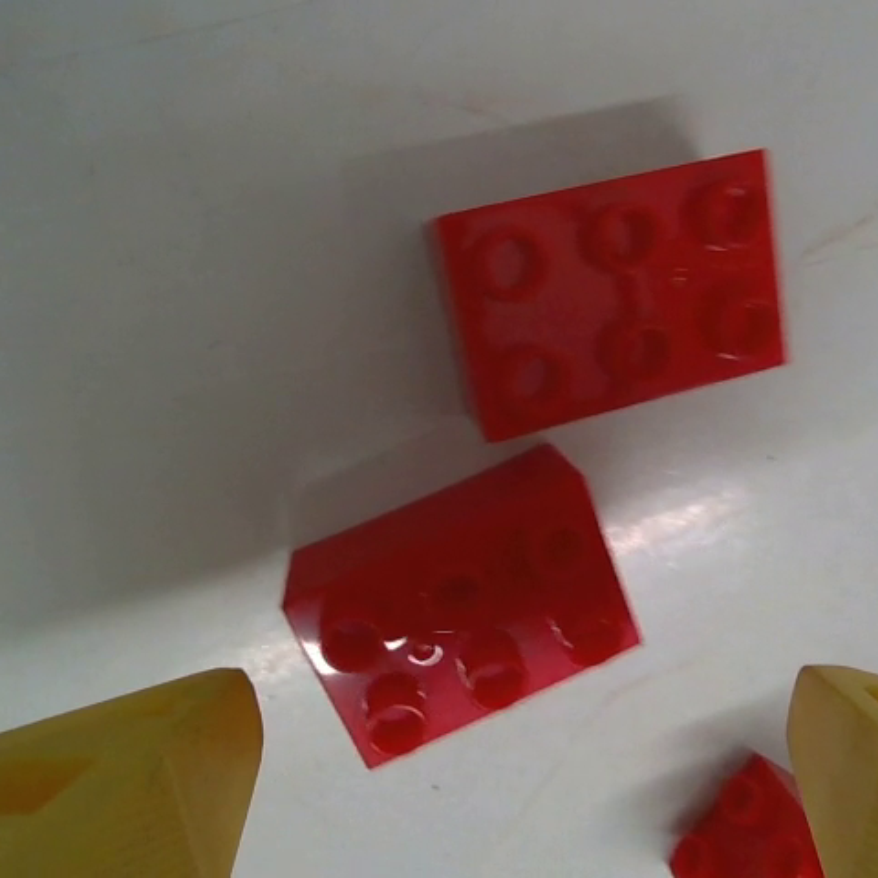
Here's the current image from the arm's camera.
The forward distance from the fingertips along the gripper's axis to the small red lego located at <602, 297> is 2.9 cm.
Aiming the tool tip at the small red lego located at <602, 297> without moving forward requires 1.1 cm right and 4.6 cm up.
